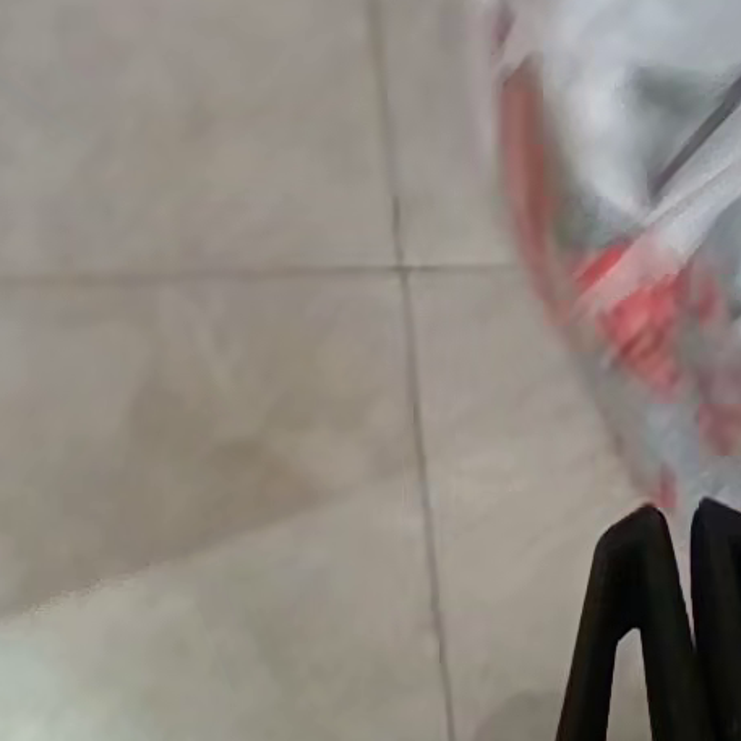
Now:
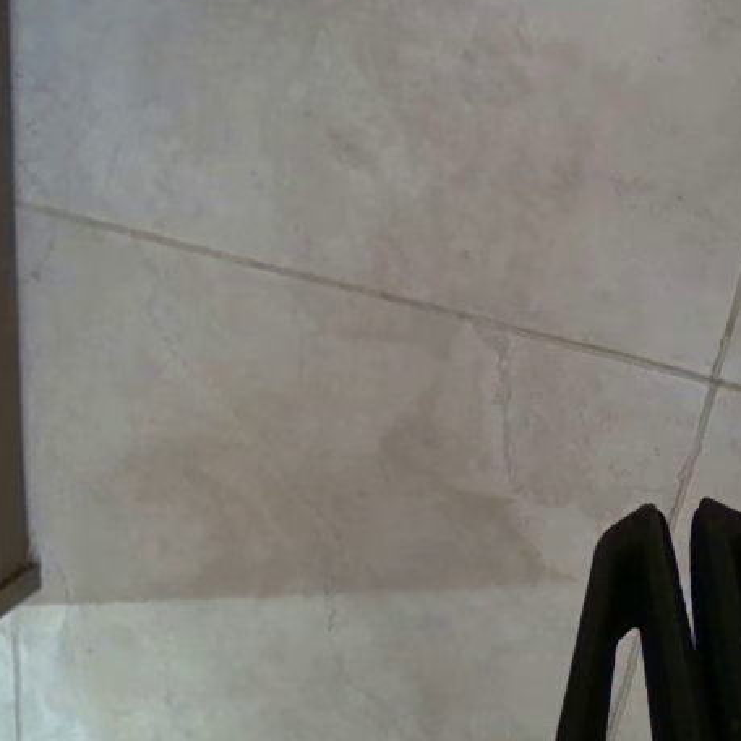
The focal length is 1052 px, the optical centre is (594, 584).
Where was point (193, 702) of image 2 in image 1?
[60, 709]
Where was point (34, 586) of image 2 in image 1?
out of view
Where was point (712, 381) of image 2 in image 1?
[400, 270]
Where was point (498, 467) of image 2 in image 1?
[241, 409]
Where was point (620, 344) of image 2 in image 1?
[304, 261]
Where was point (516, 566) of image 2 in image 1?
[293, 496]
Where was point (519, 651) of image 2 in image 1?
[327, 573]
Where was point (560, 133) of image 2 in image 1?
[173, 78]
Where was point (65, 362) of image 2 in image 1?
out of view
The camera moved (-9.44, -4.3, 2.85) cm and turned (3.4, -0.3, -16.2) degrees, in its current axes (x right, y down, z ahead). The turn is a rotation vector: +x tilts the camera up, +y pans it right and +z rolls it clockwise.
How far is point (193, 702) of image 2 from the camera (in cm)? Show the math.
Match in image 1: (60, 709)
Lens distortion: small
With the camera's turn undone = (60, 709) rotated by (-3.4, 0.3, 16.2) degrees = (42, 617)
Disparity in x = 42 - 193 = -151 px
Pixels from centre = 42 - 594 = -552 px
Depth = (focal length * move right - pixels from centre * move ahead) / disparity = (1052 * (-9.44) - (-552) * 2.85) / (-151) = (-9930.88 - (-1573.2)) / (-151) = -8357.68 / (-151) = 55.3 cm
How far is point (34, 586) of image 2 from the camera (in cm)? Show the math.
Match in image 1: out of view, so can't triangulate
Depth by eye: about 52.4 cm
